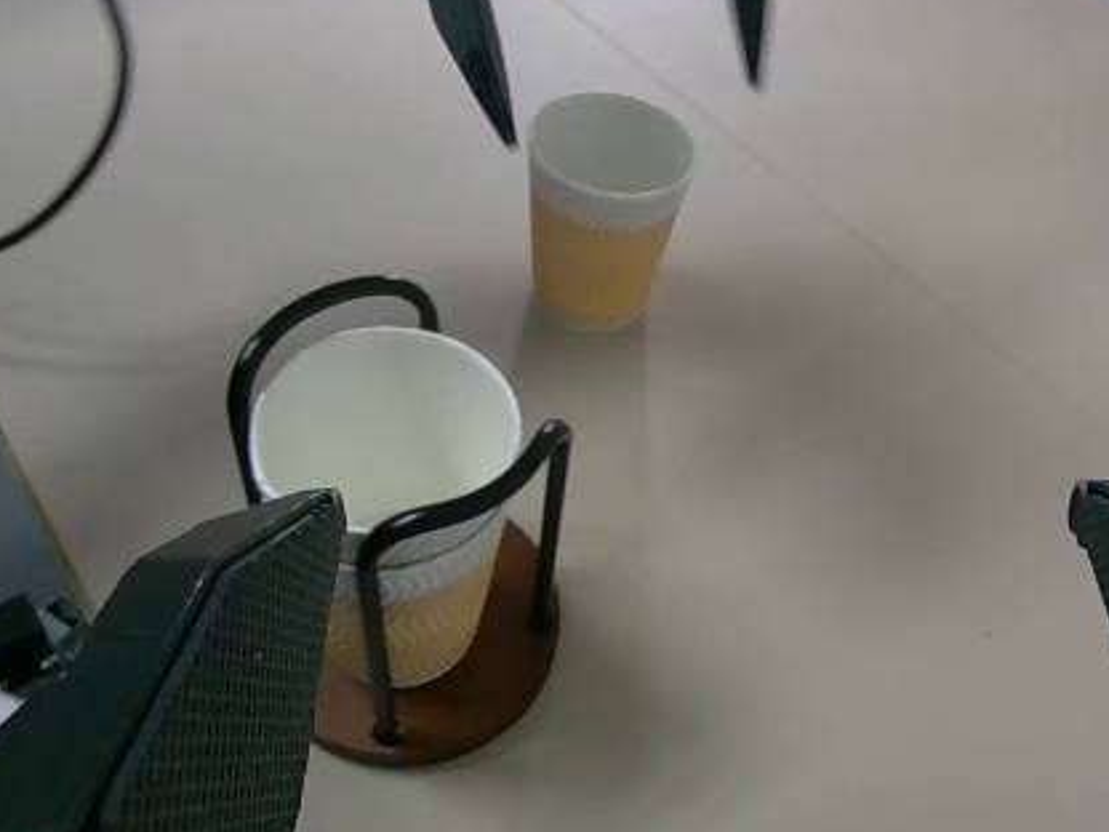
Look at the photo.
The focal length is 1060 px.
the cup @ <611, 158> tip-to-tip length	3.9 inches
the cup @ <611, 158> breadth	2.3 inches
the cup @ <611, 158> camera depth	17.6 inches
